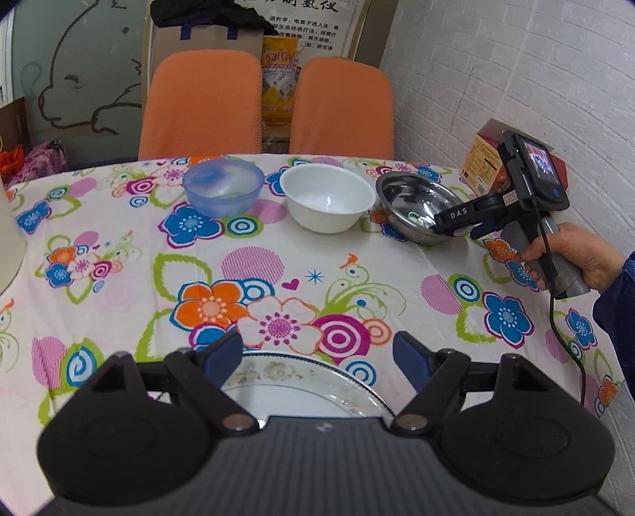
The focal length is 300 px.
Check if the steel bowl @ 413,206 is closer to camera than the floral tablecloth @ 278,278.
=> no
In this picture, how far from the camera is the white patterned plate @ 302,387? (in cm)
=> 19.5 cm
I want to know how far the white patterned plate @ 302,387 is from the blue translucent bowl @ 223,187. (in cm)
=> 29.5 cm
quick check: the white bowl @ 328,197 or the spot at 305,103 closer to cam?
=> the white bowl @ 328,197
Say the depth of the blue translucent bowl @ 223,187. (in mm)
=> 380 mm
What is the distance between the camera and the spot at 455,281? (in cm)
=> 35.2 cm
